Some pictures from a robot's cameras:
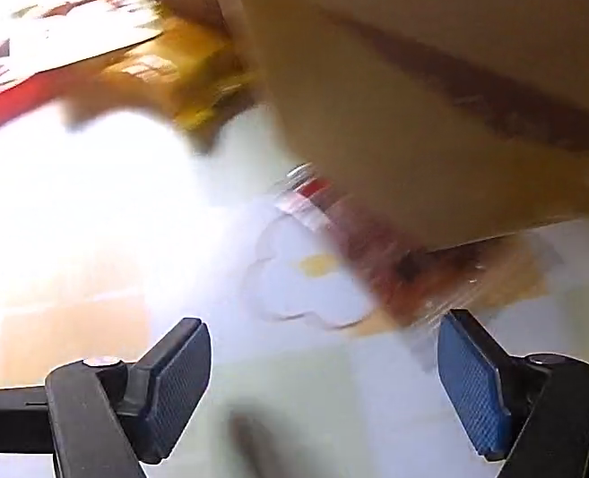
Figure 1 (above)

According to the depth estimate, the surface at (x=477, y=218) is 12.9 cm from the camera.
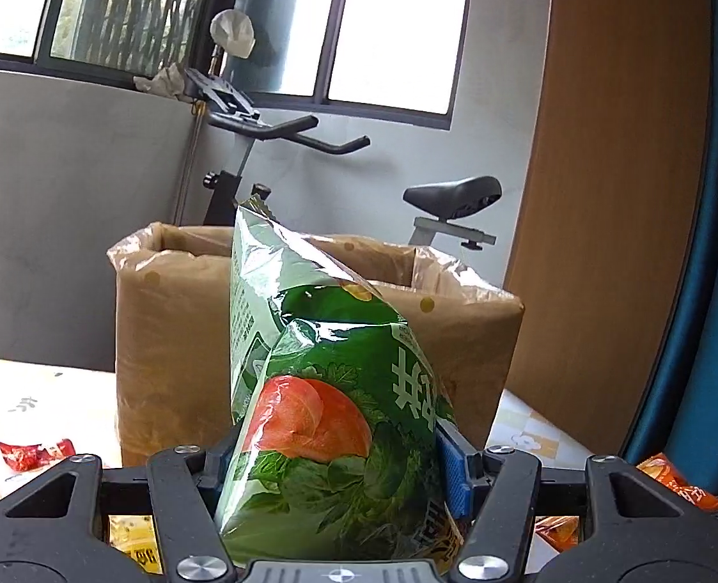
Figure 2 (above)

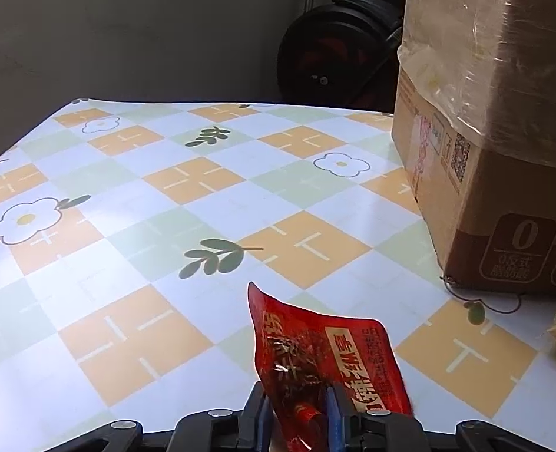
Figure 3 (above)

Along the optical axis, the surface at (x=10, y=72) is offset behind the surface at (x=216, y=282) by 59.2 cm.
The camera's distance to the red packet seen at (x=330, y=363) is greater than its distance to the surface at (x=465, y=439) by 6.2 cm.
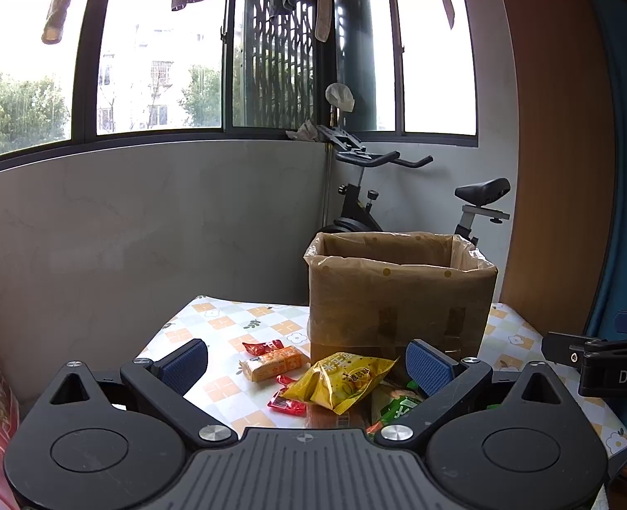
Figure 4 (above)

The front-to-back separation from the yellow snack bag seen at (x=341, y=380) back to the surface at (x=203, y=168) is 93.4 cm.
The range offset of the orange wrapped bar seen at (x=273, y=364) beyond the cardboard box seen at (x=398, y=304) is 7.9 cm.
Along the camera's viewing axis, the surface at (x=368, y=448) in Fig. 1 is 16.1 cm out.
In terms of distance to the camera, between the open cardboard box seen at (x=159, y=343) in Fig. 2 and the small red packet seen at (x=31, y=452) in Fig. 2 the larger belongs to the small red packet.
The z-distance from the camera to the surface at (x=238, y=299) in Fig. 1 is 19.3 cm.
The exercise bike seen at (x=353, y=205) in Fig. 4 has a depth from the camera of 151.2 cm.
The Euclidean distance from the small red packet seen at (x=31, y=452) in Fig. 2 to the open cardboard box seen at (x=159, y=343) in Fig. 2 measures 22.5 cm.
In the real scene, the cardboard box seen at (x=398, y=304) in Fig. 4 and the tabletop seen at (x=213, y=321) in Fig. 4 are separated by 47.6 cm, point to point.
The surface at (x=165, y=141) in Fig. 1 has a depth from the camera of 23.5 cm.
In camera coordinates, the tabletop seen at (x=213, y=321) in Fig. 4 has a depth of 72.1 cm.
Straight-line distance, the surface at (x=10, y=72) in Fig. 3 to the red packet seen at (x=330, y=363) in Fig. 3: 99.7 cm.
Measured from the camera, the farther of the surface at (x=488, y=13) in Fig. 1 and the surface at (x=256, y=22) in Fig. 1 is the surface at (x=488, y=13) in Fig. 1.
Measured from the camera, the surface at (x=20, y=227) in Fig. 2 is 105.6 cm away.
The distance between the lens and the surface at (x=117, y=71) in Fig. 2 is 135.8 cm.
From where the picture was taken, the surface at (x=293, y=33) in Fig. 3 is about 129.0 cm away.
